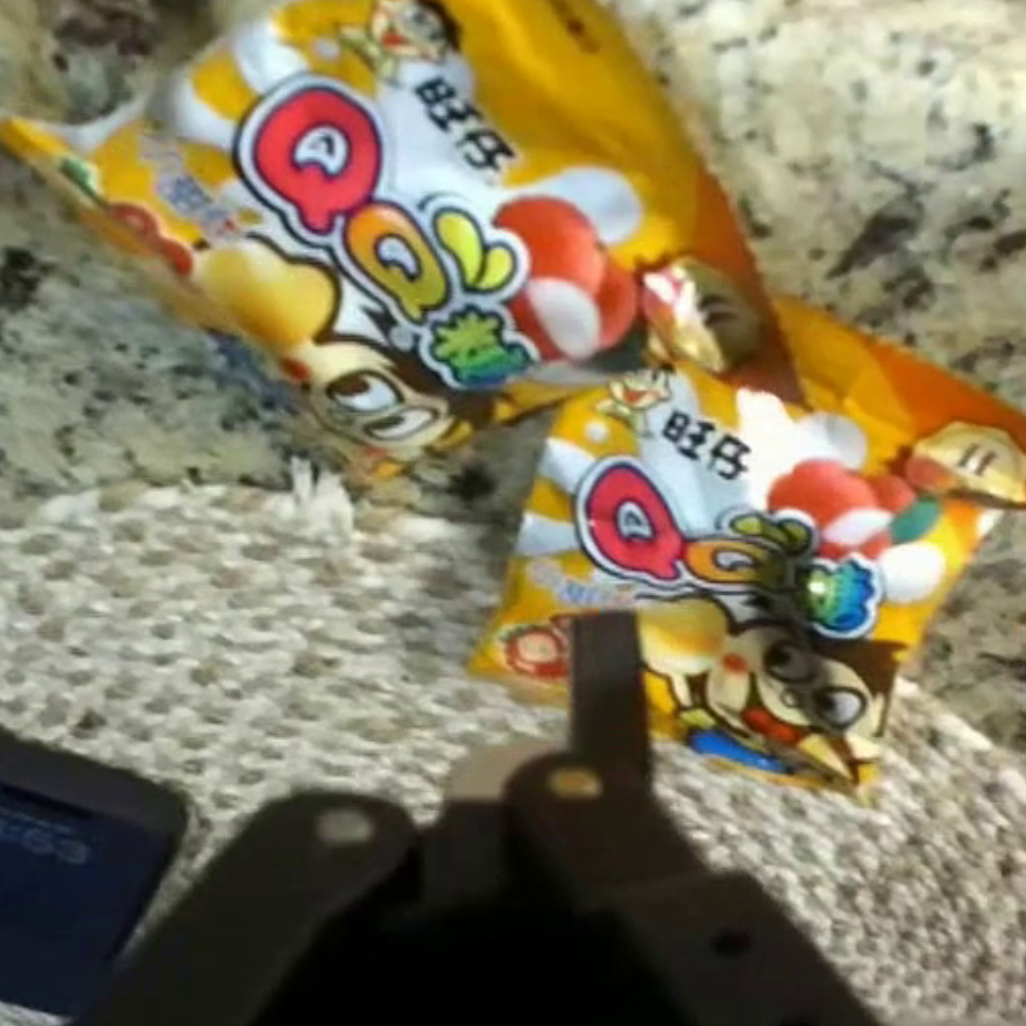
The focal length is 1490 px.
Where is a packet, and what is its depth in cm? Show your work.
Location: (405, 189)
Endpoints: (287, 5), (481, 425)
Size in the image = √((481 - 287)² + (425 - 5)²) = 463 px
Actual size ≈ 7.2 cm
Depth = focal length × actual size / size in the image = 1490 × 7.2 / 463 = 23.2 cm
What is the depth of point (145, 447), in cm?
29.9
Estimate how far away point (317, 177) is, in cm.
21.7
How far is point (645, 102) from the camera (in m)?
0.210
